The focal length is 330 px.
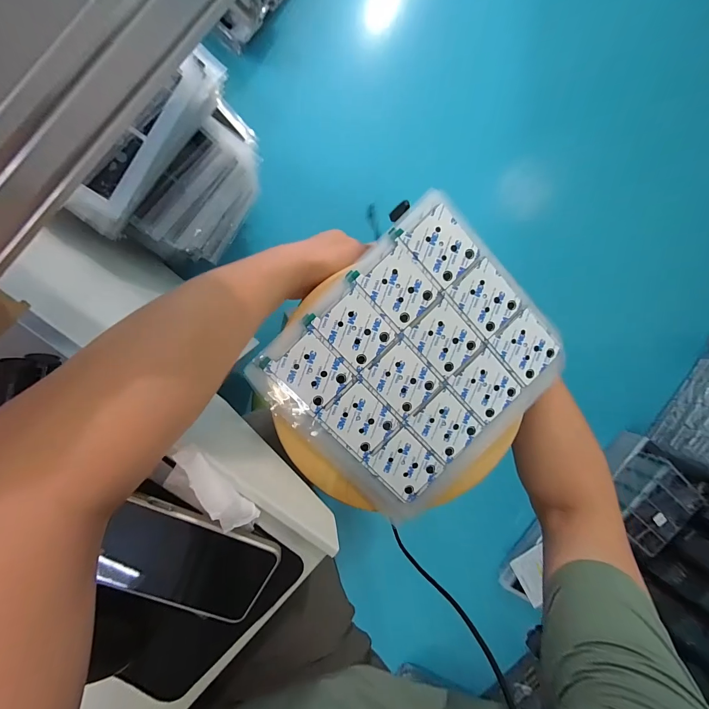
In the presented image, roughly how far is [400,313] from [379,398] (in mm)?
89

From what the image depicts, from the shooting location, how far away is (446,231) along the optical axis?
327 mm

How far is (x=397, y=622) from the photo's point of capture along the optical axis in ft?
3.74

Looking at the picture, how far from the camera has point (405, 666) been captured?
3.576ft

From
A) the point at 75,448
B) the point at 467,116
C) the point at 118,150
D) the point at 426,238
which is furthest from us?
the point at 467,116

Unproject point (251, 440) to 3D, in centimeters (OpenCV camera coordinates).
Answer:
(-10.8, 9.0, 34.4)

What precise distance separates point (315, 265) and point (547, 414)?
0.33m

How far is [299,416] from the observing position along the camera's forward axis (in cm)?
33.6

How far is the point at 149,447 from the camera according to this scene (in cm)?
17.6

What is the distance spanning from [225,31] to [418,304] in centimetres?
86.8

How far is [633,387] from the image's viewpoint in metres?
1.33

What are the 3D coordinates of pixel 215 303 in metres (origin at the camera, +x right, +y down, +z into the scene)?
(-0.094, -0.035, 0.222)

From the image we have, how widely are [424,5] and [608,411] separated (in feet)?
6.79

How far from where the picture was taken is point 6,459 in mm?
143

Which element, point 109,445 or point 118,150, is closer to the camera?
point 109,445

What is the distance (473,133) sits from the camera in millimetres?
1788

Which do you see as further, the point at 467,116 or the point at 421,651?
the point at 467,116

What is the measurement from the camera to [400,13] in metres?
1.66

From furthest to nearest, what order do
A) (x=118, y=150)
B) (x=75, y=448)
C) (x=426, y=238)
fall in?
(x=118, y=150), (x=426, y=238), (x=75, y=448)

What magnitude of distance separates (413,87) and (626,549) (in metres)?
2.05

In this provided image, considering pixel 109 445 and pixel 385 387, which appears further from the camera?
pixel 385 387

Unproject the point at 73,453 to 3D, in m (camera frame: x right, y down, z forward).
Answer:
(-0.127, 0.044, 0.148)

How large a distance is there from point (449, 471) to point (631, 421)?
1251 mm
